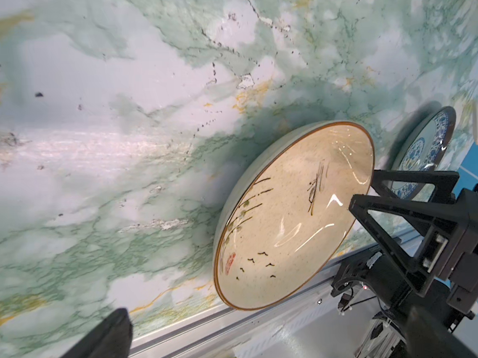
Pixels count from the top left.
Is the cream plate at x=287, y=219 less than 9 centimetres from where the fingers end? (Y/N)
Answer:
N.
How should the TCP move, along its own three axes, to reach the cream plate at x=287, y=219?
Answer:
2.5 centimetres right / 8.4 centimetres down / 16.3 centimetres forward.
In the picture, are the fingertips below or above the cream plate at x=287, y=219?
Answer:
Below.
